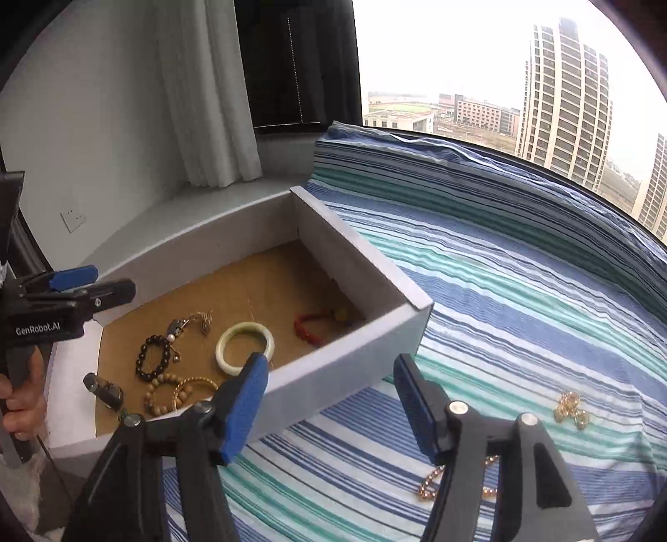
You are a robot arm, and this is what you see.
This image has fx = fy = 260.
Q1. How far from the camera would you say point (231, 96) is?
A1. 55.8 cm.

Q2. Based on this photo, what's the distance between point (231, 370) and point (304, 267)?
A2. 20.6 cm.

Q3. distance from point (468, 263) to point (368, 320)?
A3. 22.0 cm.

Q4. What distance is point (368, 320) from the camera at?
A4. 32.6 cm.

